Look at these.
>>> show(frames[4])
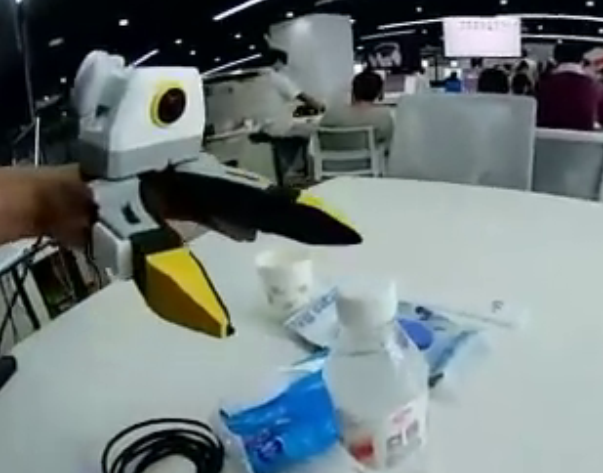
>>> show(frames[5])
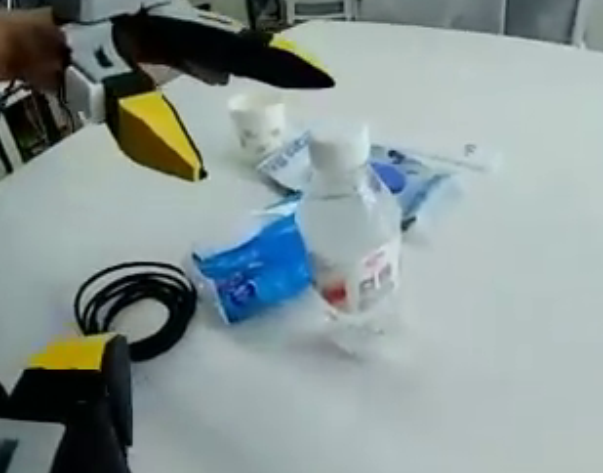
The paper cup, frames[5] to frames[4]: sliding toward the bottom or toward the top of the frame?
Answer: toward the bottom
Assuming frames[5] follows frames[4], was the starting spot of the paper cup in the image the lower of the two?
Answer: yes
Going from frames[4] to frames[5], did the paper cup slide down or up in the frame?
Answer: up
